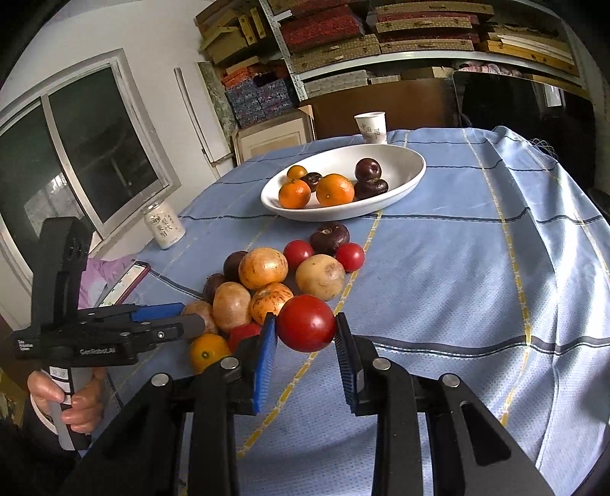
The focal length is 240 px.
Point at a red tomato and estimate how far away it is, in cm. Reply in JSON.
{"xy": [305, 321], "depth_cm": 11.1}
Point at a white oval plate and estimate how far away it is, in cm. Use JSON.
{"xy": [403, 166], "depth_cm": 33.2}
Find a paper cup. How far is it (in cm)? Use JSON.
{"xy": [371, 123], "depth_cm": 44.0}
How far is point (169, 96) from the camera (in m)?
1.071
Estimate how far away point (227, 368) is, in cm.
7.5
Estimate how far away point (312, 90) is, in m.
1.188
